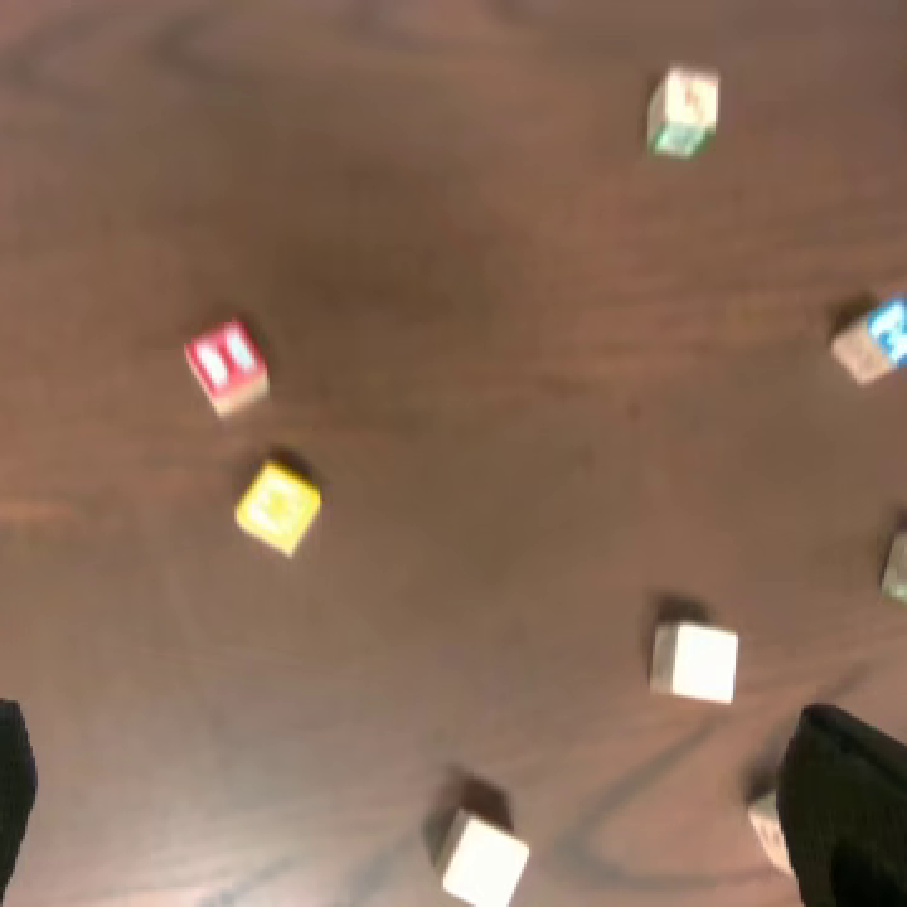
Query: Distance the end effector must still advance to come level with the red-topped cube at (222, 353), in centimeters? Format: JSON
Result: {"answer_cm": 30.4}
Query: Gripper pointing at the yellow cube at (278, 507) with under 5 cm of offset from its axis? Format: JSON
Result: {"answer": false}
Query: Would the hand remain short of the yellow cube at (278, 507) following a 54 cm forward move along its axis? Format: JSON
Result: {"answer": false}
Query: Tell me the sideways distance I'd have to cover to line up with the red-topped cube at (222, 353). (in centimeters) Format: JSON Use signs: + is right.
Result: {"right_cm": -8.5}
